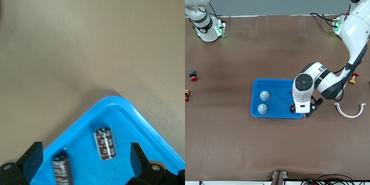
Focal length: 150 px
Quick one: depth of the tray near (145,127)? (in mm) -> 223
distance from the spot at (140,9) to the spot at (32,76)? (in mm) -> 212
how far away is the spot at (32,76) from the camera in this shot
(in mm) -> 266
